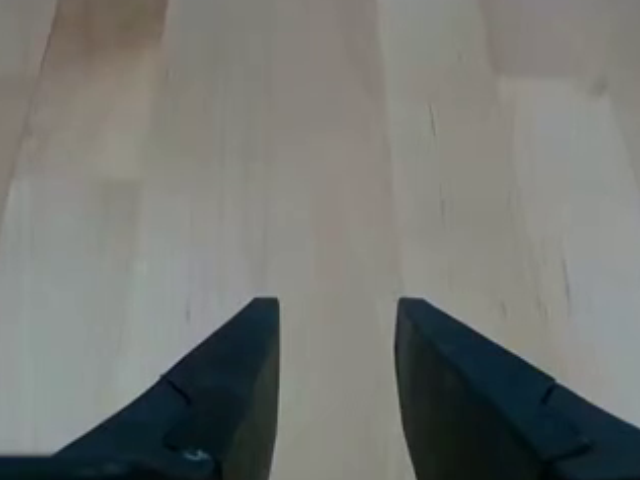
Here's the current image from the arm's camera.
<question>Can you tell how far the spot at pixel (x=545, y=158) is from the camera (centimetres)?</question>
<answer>25.3 cm</answer>
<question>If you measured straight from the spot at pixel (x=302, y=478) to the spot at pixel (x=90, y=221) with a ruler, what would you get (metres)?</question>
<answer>0.110 m</answer>
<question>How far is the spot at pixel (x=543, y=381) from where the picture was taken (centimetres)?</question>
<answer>7.7 cm</answer>
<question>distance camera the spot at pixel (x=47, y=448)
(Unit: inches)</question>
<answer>7.5 in</answer>
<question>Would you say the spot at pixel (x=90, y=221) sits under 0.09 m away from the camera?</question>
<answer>no</answer>
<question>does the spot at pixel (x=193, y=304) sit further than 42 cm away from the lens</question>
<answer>no</answer>
